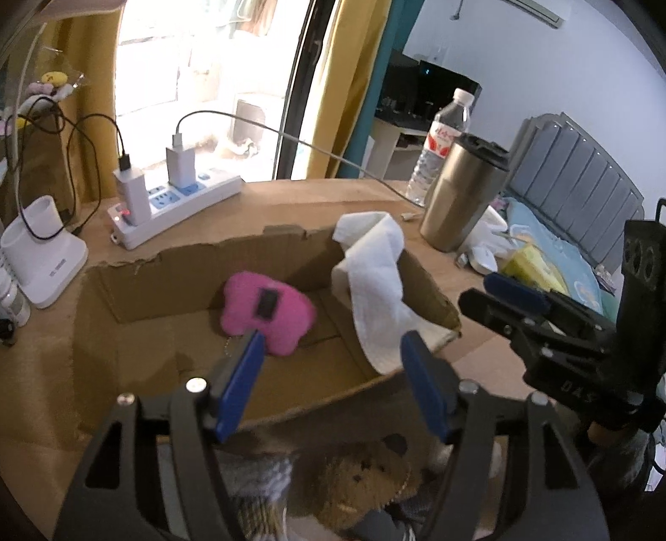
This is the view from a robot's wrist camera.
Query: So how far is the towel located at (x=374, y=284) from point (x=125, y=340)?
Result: 20.6 cm
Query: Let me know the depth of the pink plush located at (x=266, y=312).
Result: 18.4 cm
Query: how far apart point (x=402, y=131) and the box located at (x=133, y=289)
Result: 118.1 cm
